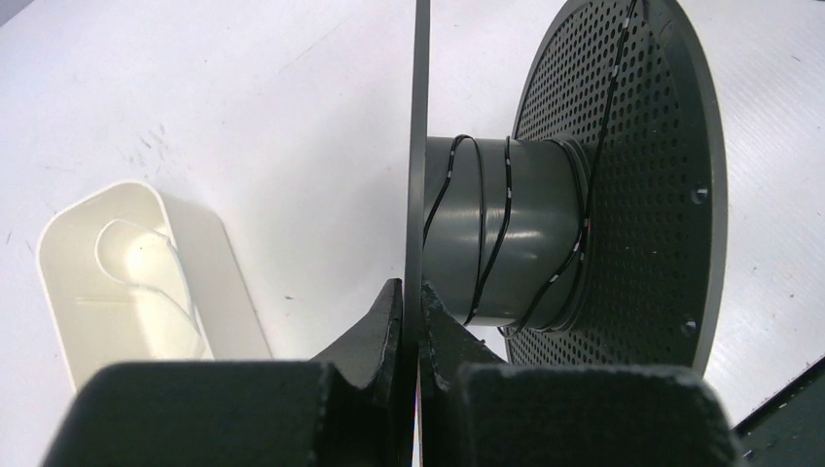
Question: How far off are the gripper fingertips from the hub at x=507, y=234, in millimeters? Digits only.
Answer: 39

